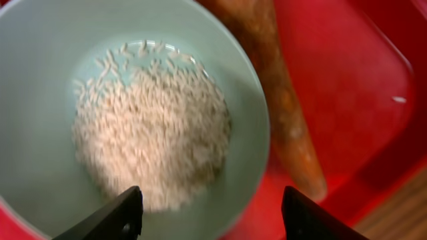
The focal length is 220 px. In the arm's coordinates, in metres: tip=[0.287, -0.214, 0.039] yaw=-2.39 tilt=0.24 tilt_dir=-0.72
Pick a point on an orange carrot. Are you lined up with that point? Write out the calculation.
Orange carrot: pixel (287, 114)
Where the gripper would land: (213, 172)
Gap right in the image ≈ 0.036 m
Gap up in the image ≈ 0.034 m
Image right, in the arm's axes = (cos(yaw), sin(yaw)) = (cos(-2.39), sin(-2.39)) = (-0.731, -0.683)
Image up, in the arm's axes = (-sin(yaw), cos(yaw)) = (0.683, -0.731)
Move = gap right * image right + gap up * image up = 0.036 * (-0.731, -0.683) + 0.034 * (0.683, -0.731) = (-0.003, -0.049) m
Goal = tip + move = (0.287, -0.214) + (-0.003, -0.049) = (0.284, -0.263) m
Length of the move = sqrt((-0.003)^2 + (-0.049)^2) = 0.049 m
Lined up (within 0.02 m)? 0.049 >= 0.02, so no
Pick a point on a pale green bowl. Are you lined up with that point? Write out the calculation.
Pale green bowl: pixel (40, 79)
Where the gripper would land: (213, 172)
Gap right in the image ≈ -0.082 m
Gap up in the image ≈ 0.050 m
Image right, in the arm's axes = (cos(yaw), sin(yaw)) = (cos(-2.39), sin(-2.39)) = (-0.731, -0.683)
Image up, in the arm's axes = (-sin(yaw), cos(yaw)) = (0.683, -0.731)
Move = gap right * image right + gap up * image up = -0.082 * (-0.731, -0.683) + 0.050 * (0.683, -0.731) = (0.094, 0.019) m
Goal = tip + move = (0.287, -0.214) + (0.094, 0.019) = (0.381, -0.195) m
Length of the move = sqrt(0.094^2 + 0.019^2) = 0.096 m
Lined up (within 0.02 m)? 0.096 >= 0.02, so no
